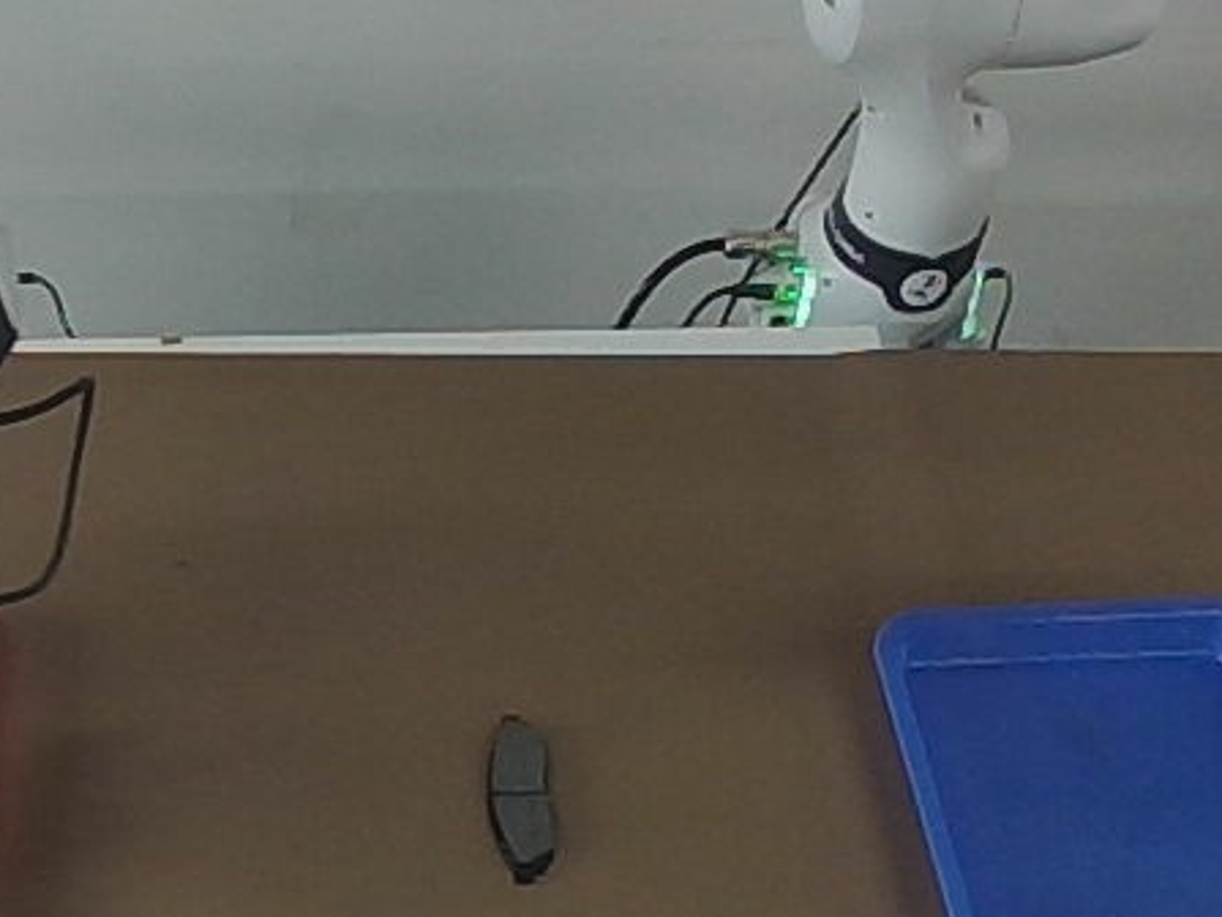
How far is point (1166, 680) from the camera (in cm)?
107.6
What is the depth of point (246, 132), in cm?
183.3
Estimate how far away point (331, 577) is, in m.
1.122
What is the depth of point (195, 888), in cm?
98.5
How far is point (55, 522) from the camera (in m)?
1.144
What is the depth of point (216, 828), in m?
1.009
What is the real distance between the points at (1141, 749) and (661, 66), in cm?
102.0
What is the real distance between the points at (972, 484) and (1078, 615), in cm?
13.8
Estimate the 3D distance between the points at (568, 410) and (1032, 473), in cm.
33.0
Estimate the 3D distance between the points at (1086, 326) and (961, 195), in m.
0.983
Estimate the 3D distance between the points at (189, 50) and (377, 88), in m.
0.201
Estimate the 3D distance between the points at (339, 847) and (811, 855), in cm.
28.4
